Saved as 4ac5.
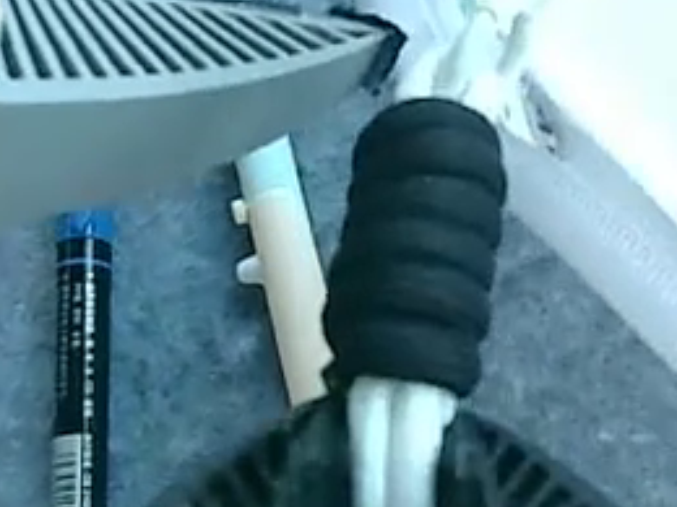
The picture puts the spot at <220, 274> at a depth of 25.2 centimetres.
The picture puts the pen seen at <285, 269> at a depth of 24.1 centimetres.
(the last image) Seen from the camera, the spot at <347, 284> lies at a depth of 13.1 centimetres.
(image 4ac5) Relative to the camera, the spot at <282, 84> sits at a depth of 14.4 centimetres.
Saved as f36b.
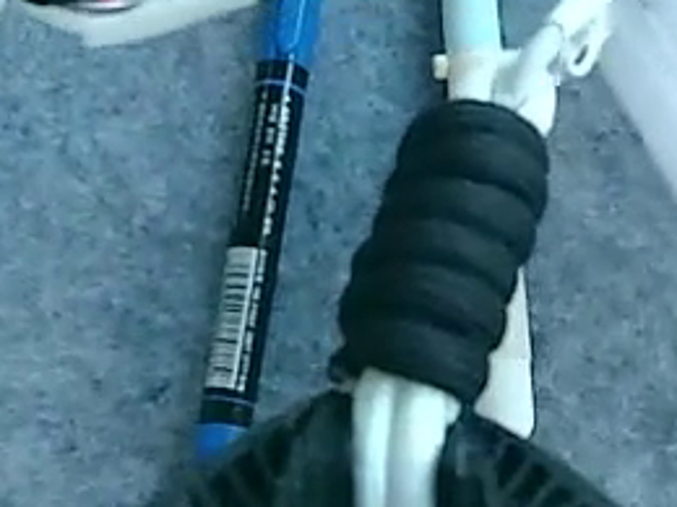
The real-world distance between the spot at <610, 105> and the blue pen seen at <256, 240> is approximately 8.1 centimetres.
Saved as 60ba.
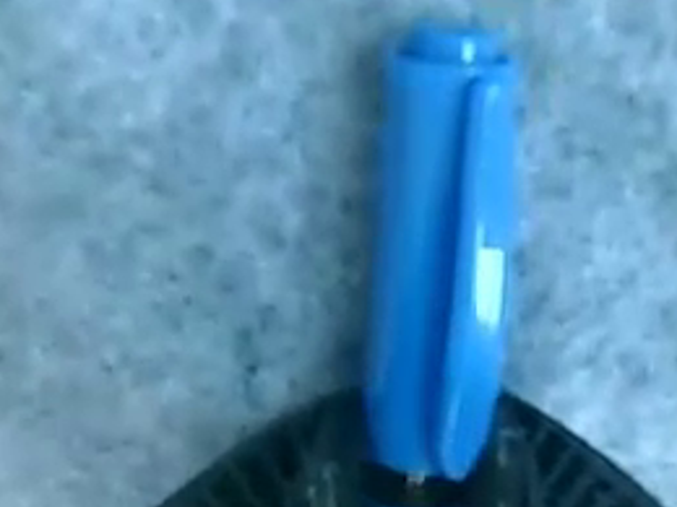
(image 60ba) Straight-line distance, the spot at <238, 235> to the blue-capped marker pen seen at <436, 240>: 2.8 centimetres.
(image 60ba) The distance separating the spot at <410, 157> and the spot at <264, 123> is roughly 2.0 centimetres.
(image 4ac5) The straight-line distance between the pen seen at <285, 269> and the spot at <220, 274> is 1.8 centimetres.
